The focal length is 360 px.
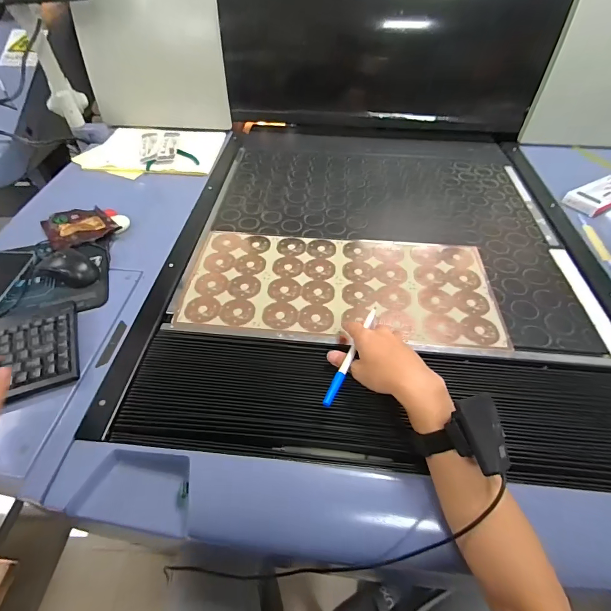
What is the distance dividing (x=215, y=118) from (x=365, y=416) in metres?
0.940

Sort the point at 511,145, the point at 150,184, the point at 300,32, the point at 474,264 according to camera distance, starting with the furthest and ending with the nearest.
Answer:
the point at 300,32
the point at 511,145
the point at 150,184
the point at 474,264

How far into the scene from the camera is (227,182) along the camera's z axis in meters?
0.845

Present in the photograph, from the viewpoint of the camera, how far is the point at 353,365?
17.80 inches

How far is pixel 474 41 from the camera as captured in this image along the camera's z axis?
158.5 cm

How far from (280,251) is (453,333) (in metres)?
0.334

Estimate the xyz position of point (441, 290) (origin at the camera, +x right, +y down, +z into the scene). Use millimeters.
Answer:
(228, -24, 617)

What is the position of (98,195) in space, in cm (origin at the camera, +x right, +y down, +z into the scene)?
(-47.0, -24.7, 80.9)

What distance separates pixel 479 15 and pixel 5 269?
1.874m

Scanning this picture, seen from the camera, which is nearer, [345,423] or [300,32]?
[345,423]

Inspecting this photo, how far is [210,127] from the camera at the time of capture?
1045mm

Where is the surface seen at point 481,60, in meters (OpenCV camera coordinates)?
(0.737, -1.026, 1.599)

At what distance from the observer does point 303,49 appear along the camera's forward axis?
1.925 m

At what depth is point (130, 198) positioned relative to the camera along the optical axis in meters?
0.800

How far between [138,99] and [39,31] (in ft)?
0.768

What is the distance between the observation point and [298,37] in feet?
6.181

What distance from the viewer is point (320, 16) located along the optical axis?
1.813 meters

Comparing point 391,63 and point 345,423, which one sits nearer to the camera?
point 345,423

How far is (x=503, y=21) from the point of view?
1.472 meters

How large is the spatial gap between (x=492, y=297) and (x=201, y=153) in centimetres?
76.7

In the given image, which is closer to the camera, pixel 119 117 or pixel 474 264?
pixel 474 264

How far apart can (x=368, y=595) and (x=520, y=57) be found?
1971 mm

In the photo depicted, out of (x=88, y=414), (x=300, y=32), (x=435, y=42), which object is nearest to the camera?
(x=88, y=414)
